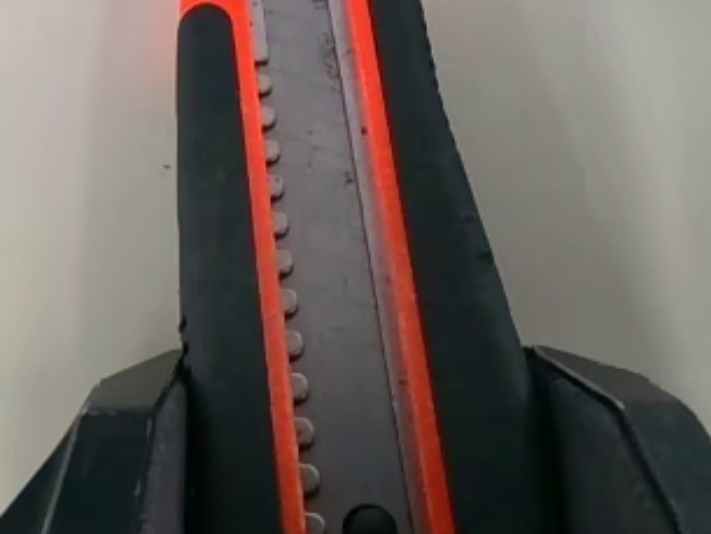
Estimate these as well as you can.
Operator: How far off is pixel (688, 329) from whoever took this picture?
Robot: 4.0 in
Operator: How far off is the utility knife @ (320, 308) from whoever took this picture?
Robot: 3.8 in
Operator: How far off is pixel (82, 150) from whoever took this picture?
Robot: 4.3 in
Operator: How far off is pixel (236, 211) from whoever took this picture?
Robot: 3.8 in
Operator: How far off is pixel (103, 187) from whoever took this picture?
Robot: 4.2 in
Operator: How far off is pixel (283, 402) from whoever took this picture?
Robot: 3.4 in
